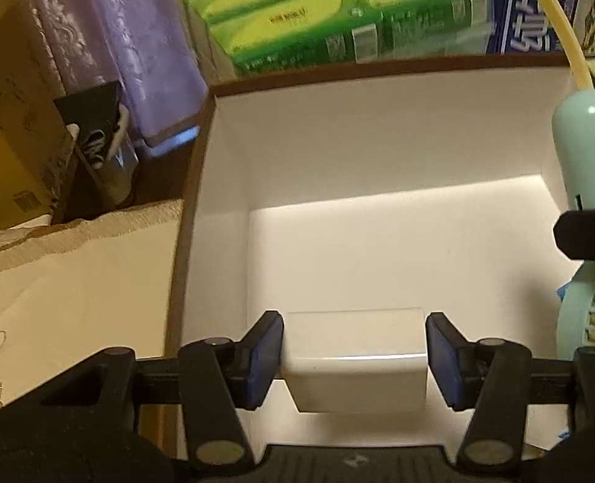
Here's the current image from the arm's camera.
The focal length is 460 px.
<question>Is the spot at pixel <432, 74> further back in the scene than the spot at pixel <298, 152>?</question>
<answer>No</answer>
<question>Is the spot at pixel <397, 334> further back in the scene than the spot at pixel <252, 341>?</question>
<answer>Yes</answer>
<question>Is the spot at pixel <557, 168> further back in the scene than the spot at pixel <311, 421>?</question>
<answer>Yes</answer>
